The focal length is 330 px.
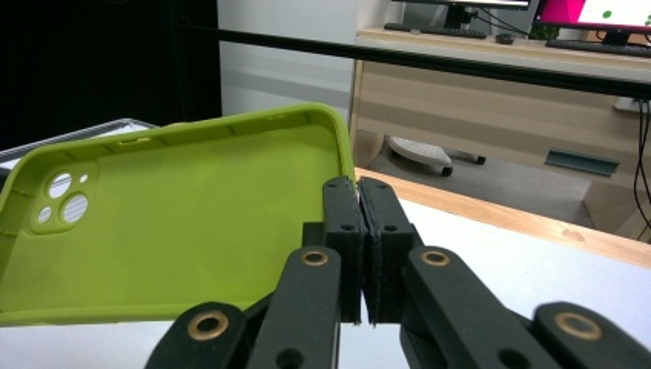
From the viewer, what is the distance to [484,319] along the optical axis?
51 mm

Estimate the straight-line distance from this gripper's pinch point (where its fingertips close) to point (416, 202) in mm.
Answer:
370

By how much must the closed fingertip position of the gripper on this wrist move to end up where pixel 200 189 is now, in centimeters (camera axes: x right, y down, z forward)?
(-5.4, -0.4, 1.0)

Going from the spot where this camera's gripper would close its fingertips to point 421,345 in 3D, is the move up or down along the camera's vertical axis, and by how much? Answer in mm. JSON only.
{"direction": "down", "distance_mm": 26}

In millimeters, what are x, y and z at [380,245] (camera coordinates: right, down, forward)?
(12, 14, 75)

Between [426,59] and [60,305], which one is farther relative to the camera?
[426,59]

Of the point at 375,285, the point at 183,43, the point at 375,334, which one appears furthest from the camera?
the point at 183,43

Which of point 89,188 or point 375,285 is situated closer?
point 375,285

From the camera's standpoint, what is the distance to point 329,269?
6.5 cm

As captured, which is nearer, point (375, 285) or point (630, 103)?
point (375, 285)

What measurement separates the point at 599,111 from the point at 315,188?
54.60 inches

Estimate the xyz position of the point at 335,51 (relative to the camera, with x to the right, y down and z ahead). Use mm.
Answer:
(36, -441, 1109)

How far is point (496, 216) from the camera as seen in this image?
0.443 metres

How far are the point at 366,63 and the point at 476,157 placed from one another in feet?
3.666

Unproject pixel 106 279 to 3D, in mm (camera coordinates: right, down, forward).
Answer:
(-74, 32, 112)

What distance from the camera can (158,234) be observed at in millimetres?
116

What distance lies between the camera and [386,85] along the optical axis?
55.36 inches

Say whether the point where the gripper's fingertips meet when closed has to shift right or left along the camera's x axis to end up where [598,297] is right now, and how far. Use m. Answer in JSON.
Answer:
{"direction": "right", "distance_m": 0.235}

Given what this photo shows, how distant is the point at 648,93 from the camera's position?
31.55 inches

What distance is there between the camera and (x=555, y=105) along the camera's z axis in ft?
3.825

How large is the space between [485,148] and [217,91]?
1.154 metres

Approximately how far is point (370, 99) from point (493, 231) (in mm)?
1169

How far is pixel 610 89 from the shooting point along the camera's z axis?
0.829 m

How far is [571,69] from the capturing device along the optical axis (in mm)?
1045

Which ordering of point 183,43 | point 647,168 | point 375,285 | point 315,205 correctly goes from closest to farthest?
point 375,285 → point 315,205 → point 647,168 → point 183,43

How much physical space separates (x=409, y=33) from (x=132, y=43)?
1079 mm

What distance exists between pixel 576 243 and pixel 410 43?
1.029 meters
